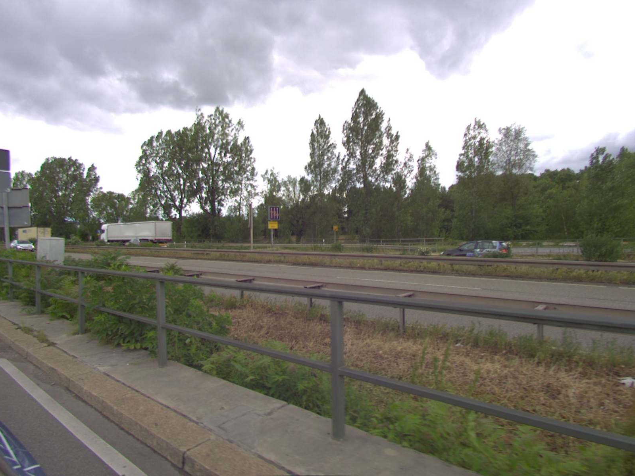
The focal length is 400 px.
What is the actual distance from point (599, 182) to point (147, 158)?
68375 millimetres

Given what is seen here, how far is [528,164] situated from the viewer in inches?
1696

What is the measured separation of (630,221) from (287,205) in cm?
4086

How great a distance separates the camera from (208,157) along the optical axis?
62469mm

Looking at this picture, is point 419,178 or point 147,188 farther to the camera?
point 147,188

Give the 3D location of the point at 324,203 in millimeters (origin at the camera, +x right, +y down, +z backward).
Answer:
(865, -4673, -54413)

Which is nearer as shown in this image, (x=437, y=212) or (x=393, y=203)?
(x=437, y=212)

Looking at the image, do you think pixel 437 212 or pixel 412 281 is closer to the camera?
pixel 412 281

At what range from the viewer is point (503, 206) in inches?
1683

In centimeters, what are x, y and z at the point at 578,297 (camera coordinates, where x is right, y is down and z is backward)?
(738, 164, -1128)

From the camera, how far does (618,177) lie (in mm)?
37421

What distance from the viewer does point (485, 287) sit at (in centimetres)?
1367

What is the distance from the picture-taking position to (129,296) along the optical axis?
10857mm

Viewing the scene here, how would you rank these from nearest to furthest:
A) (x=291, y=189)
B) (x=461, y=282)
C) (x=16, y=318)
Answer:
(x=16, y=318) → (x=461, y=282) → (x=291, y=189)

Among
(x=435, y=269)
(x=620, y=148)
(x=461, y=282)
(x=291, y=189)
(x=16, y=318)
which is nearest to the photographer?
(x=16, y=318)

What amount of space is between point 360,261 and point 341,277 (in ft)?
16.1

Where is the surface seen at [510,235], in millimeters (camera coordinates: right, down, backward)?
(20823, -325, -43019)

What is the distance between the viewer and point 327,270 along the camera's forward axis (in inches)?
816

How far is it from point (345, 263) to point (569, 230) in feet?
113

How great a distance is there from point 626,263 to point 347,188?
38176 millimetres

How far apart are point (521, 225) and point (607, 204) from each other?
25.8 ft

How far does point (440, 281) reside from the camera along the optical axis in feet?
50.6

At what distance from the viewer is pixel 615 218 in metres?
38.3
